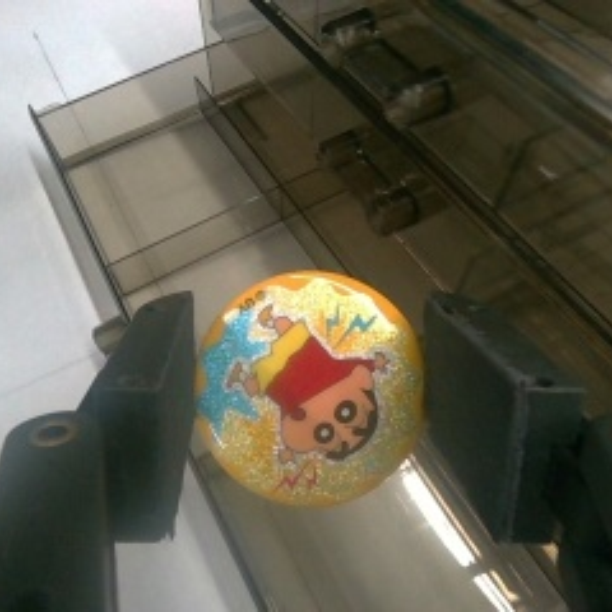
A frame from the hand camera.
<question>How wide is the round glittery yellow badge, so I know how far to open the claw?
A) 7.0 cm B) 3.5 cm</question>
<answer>B)</answer>
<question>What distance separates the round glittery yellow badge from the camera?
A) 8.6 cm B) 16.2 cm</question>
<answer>A)</answer>
